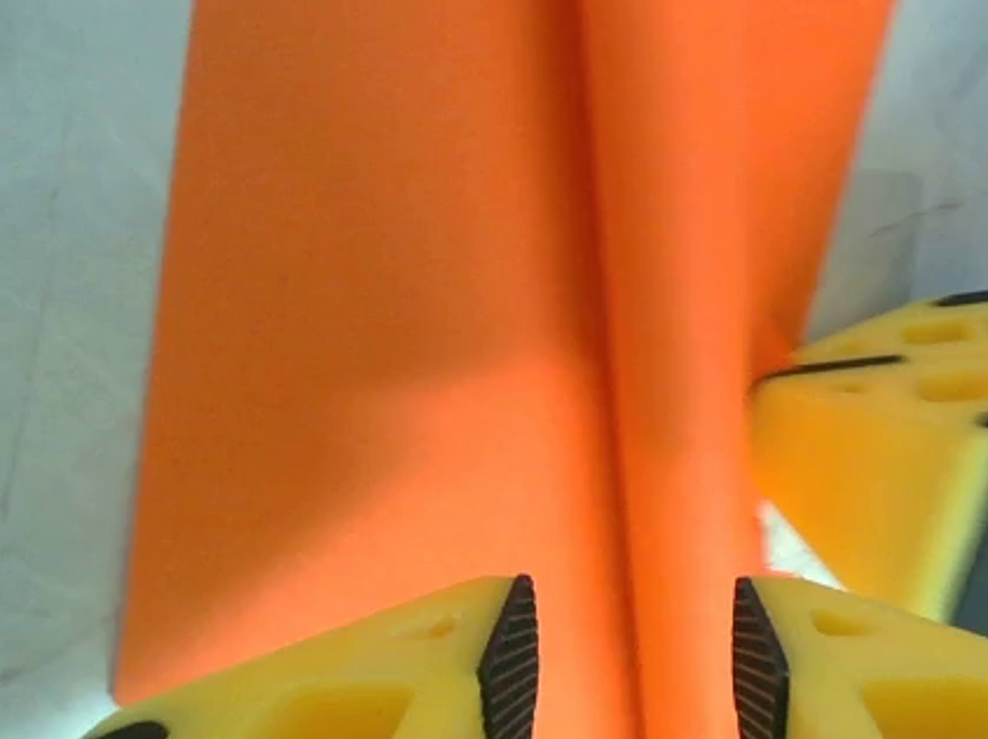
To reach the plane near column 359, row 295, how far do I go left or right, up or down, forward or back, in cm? 2.9 to the left / 2.8 up / 1.8 forward
